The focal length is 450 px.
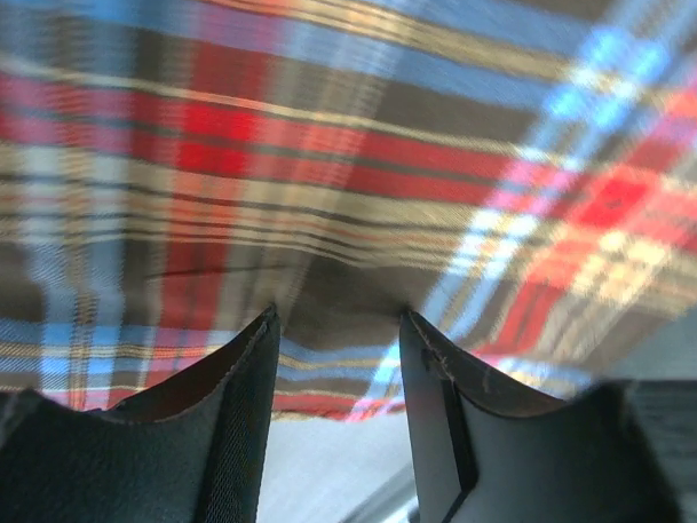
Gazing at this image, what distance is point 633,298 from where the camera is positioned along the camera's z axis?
0.548 ft

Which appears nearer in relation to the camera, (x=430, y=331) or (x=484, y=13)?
(x=484, y=13)

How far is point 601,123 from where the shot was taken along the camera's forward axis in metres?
0.11

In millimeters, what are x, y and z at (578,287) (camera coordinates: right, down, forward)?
(81, 9, 157)

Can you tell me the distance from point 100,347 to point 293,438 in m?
0.11

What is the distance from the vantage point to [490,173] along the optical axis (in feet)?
0.39

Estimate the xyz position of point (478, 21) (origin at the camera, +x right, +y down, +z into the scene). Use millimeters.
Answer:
(27, -50, 92)

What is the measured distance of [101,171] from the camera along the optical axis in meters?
0.10

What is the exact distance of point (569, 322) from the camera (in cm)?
17.0

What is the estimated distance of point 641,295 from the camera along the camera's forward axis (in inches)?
6.57

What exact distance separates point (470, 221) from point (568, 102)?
0.130 feet

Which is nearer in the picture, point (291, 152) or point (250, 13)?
point (250, 13)

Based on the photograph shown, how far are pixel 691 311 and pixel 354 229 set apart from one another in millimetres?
151

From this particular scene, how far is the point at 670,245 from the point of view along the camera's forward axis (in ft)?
0.49

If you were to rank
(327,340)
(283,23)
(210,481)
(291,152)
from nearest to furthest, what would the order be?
(210,481)
(283,23)
(291,152)
(327,340)

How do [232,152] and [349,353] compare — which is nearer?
[232,152]

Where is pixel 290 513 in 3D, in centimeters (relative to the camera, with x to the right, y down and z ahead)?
(-3.9, 16.9, 30.1)

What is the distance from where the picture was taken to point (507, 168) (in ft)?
0.39

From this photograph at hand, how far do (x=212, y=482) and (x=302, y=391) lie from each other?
0.366 feet

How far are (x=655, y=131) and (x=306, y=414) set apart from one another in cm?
16.0

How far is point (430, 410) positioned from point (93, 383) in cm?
12.2

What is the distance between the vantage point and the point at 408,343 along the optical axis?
0.414ft

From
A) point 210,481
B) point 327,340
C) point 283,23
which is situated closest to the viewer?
point 210,481
